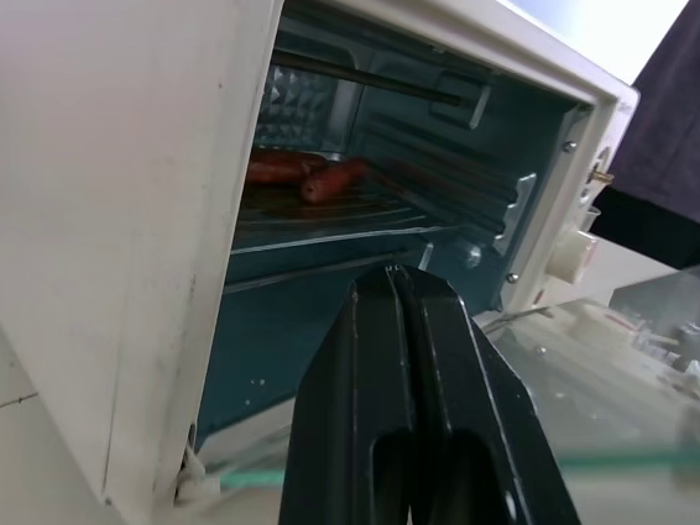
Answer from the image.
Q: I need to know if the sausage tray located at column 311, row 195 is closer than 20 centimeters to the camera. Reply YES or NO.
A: NO
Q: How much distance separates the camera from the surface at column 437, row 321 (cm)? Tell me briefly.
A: 7.2 centimeters, roughly.
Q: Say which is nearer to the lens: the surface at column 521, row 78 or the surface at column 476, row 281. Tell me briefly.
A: I'd say the surface at column 521, row 78.
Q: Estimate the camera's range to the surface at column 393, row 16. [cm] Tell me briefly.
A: The camera is 14.3 centimeters from the surface at column 393, row 16.
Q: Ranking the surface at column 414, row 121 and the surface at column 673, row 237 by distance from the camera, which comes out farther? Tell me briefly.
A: The surface at column 673, row 237, it's more distant.
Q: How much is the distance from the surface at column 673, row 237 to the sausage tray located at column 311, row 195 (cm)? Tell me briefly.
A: I'd say 87.9 centimeters.
